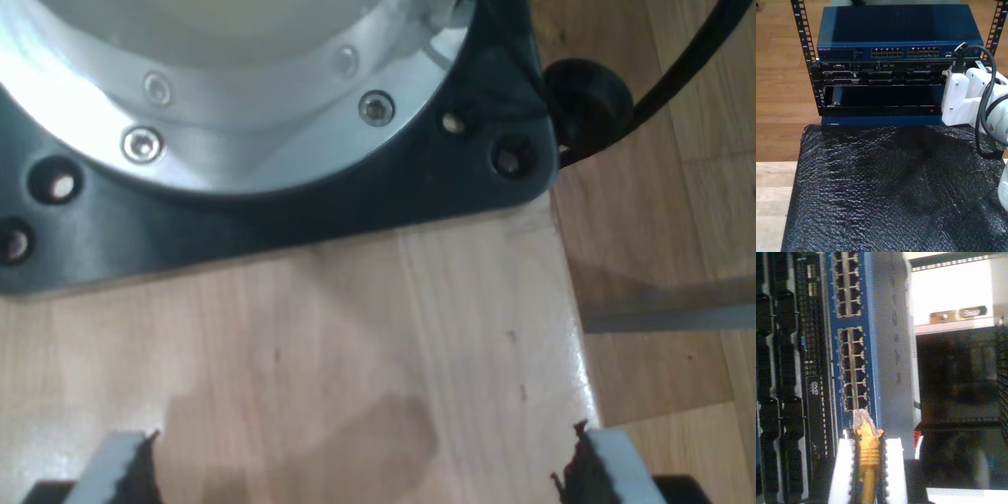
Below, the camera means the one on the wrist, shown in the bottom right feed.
How far away does the surface at (825, 388) sit from the point where this was shot? Answer in cm. Answer: about 33.0 centimetres
please estimate depth for the surface at (803, 327)
Answer in cm. Answer: about 33.4 centimetres
How long would a straight line from the surface at (803, 327) to the surface at (803, 388) be? Answer in cm. Answer: about 6.4 centimetres
Tell me the distance from the viewpoint to the surface at (794, 380). Answer in cm. Answer: about 33.4 centimetres
Can you tell if the surface at (807, 463) is closer to the camera than the surface at (940, 424)? Answer: yes
camera to the surface at (803, 388) distance pls
Answer in cm. Answer: about 33.6 centimetres
What's the camera depth reading for the surface at (849, 292)? Answer in cm. Answer: about 33.2 centimetres
